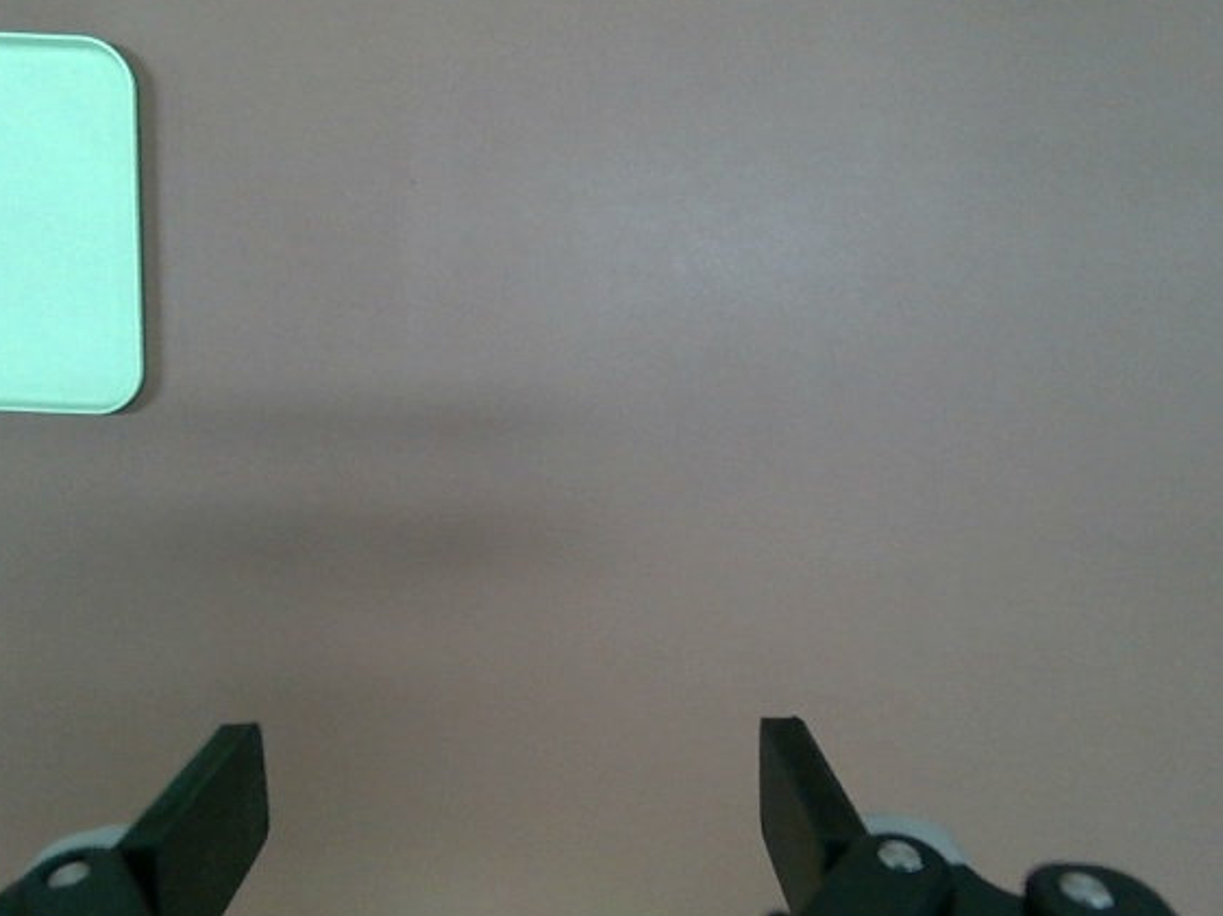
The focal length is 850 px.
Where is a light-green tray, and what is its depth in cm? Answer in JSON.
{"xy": [5, 264], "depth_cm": 60.9}
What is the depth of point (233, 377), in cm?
62.4
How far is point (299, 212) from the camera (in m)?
0.61
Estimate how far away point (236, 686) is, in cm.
65.8
